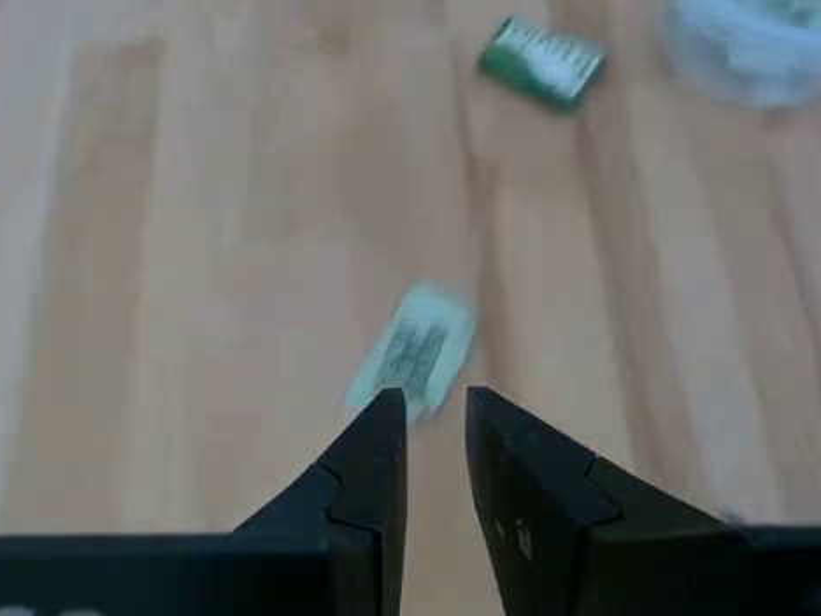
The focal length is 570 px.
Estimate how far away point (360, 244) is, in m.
0.238
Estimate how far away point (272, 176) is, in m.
0.252
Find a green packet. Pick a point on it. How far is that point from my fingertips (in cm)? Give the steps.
Where the fingertips would meet: at (431, 405), depth ≈ 11.0 cm
Green packet: at (546, 64), depth ≈ 24.8 cm
Forward = object depth - fingertip depth = 24.8 - 11.0 = 13.8 cm
Right of the fingertips ≈ 6.4 cm
Down from the fingertips ≈ -12.5 cm
Straight-line distance = √(forward² + right² + down²) = √(13.8² + 6.4² + (-12.5)²) = 19.7 cm
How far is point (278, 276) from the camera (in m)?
0.237
